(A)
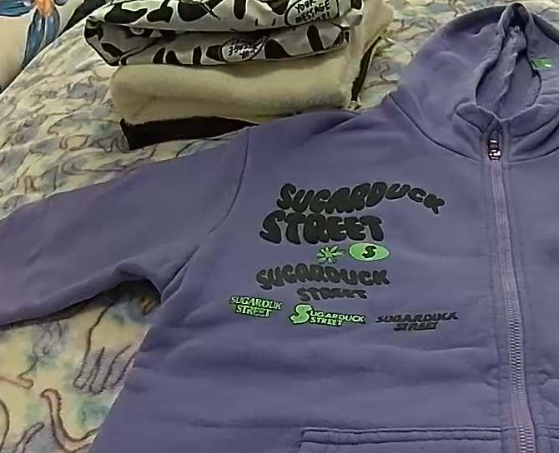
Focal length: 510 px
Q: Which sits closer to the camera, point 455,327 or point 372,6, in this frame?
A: When point 455,327 and point 372,6 are compared by distance to the camera, the closer is point 455,327.
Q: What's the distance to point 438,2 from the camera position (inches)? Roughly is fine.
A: In this image, the depth of point 438,2 is roughly 29 inches.
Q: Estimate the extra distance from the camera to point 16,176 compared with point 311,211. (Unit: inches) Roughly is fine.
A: Measured from the camera, point 16,176 sits behind point 311,211 by 7 inches.
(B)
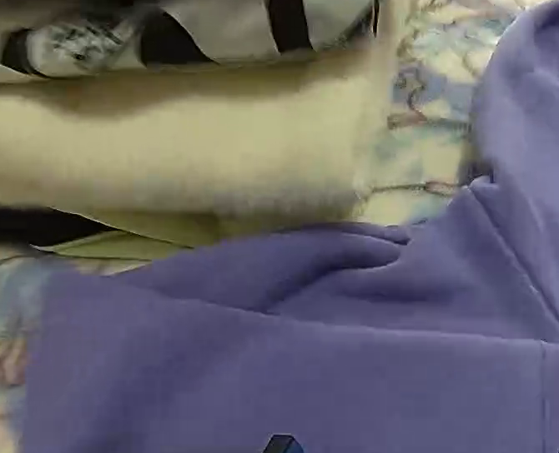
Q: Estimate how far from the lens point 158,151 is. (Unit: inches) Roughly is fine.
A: As far as I can tell, point 158,151 is 7 inches from the camera.
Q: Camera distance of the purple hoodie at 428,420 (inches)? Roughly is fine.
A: The purple hoodie at 428,420 is at a depth of 5 inches.
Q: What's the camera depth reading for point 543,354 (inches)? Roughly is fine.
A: Point 543,354 lies at roughly 5 inches from the camera.
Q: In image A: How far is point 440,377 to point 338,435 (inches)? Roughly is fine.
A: Measured point to point, point 440,377 and point 338,435 are 3 inches apart.
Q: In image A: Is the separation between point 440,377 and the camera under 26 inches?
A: Yes.
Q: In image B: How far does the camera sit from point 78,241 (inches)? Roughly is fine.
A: The camera sees point 78,241 at a depth of 9 inches.
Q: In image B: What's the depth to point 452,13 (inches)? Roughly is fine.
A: Point 452,13 appears at a camera distance of 14 inches.
